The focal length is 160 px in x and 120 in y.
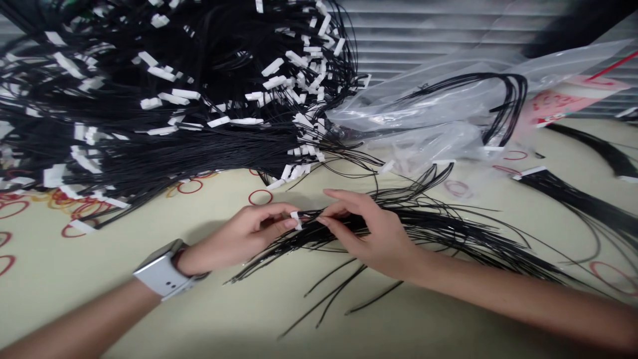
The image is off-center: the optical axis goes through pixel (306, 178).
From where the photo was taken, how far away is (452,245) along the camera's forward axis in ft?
0.663

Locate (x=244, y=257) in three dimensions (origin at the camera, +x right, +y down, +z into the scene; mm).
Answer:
(-59, 100, 149)

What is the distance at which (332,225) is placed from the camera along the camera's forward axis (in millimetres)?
168

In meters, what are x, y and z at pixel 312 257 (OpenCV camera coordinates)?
(0.007, 0.125, 0.188)

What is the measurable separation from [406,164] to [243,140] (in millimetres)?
283

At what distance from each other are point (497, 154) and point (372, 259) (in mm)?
364

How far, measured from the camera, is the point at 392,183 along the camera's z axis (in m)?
0.270

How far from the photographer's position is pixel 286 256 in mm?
186

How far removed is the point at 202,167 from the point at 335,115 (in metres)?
0.245

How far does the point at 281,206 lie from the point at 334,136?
0.220m

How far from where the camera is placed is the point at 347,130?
316mm

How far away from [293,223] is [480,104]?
340mm

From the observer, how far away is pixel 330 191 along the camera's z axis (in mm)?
150

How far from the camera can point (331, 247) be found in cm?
19.7

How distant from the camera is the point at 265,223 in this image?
20.2 centimetres

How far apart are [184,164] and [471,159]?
1.687 feet

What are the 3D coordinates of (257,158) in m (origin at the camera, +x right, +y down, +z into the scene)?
(-0.081, -0.044, 0.257)

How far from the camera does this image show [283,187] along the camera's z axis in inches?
10.27
